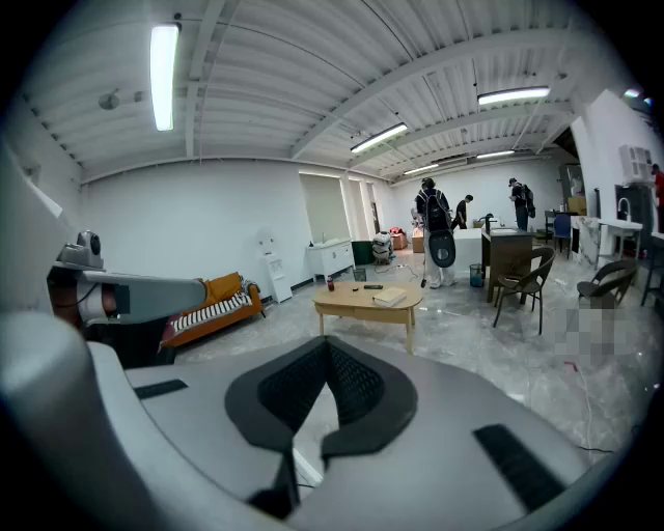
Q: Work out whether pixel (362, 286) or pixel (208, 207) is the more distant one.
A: Pixel (208, 207)
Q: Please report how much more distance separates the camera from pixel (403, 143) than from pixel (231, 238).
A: 48cm
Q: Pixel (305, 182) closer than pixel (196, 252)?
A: Nope
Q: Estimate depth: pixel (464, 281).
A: 192cm
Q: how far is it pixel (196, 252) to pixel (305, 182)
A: 276cm
